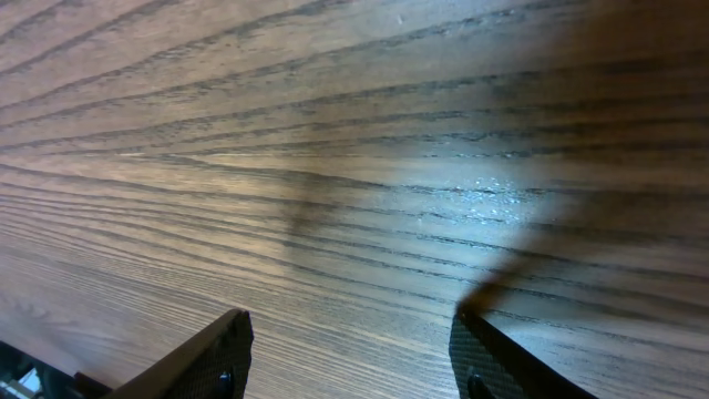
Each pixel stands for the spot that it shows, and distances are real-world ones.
Straight-line distance, the spot at pixel (x=672, y=65) to the spot at pixel (x=379, y=183): two inches.
The actual distance between the spot at pixel (x=548, y=94) and the spot at pixel (x=209, y=377) is close to three inches.
Going straight from the spot at pixel (x=554, y=320) to the spot at pixel (x=442, y=149) covers two inches.
The camera sees the spot at pixel (x=442, y=149) at a depth of three inches.
Along the camera's viewing axis, the spot at pixel (x=197, y=106) is three inches out.
